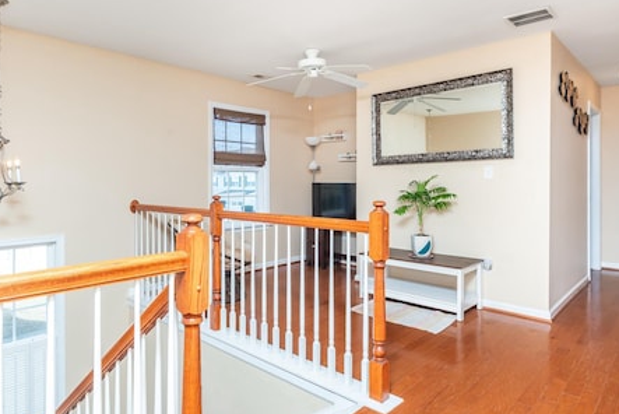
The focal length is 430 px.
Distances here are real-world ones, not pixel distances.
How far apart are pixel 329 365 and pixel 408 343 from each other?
98 centimetres

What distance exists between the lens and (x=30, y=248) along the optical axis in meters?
3.43

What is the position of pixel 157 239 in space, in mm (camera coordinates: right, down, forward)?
(-1481, 316, 4002)

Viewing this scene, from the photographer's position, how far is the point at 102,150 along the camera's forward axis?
151 inches

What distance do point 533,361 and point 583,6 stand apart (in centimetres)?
249

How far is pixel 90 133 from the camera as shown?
3723 mm

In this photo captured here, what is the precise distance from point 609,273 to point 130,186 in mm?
5782

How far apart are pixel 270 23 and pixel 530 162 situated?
98.3 inches

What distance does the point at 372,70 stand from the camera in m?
4.68

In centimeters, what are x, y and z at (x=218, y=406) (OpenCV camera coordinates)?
(-69, 149, 321)

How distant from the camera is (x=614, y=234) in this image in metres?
5.86

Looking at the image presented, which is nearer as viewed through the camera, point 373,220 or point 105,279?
point 105,279

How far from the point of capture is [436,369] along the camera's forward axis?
9.31ft

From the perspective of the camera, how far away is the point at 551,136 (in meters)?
3.76

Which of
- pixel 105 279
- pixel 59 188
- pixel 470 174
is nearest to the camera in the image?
pixel 105 279

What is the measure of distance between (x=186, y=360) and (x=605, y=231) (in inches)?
244

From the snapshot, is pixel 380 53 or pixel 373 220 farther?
pixel 380 53

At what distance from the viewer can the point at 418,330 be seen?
352cm

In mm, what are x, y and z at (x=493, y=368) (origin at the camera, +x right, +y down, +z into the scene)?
(1162, 1026, 2895)

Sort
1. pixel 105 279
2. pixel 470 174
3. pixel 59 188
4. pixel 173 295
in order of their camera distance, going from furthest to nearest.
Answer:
pixel 470 174
pixel 59 188
pixel 173 295
pixel 105 279

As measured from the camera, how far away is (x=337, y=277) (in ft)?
16.8

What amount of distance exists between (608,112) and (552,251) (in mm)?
3027

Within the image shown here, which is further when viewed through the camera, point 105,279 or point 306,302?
point 306,302
